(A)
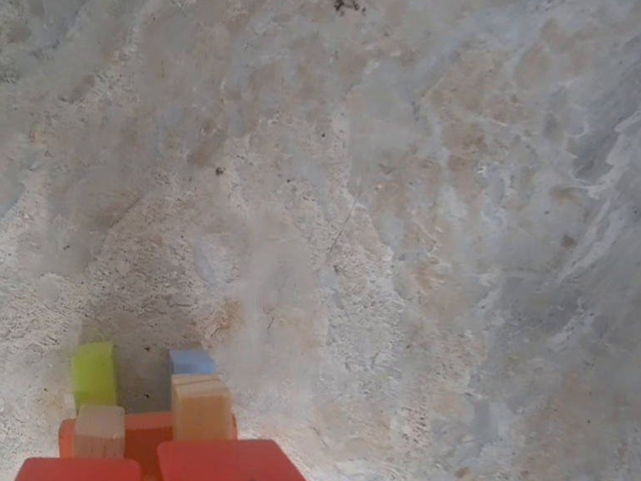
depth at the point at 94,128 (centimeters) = 20.8
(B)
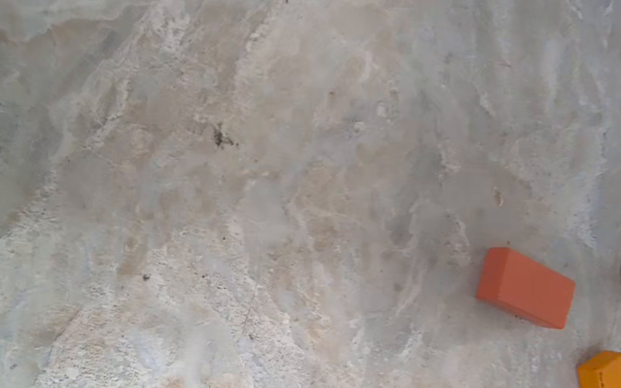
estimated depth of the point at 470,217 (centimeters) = 29.2
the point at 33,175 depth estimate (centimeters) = 18.2
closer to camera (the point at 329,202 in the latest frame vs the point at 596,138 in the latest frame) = point at 329,202 in the latest frame
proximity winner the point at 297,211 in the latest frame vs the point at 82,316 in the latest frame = point at 82,316 in the latest frame
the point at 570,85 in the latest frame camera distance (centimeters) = 34.0
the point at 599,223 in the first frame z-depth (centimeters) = 26.8
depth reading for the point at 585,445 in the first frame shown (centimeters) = 26.8
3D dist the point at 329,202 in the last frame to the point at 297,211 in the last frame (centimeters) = 1.9
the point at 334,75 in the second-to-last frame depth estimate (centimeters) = 23.6
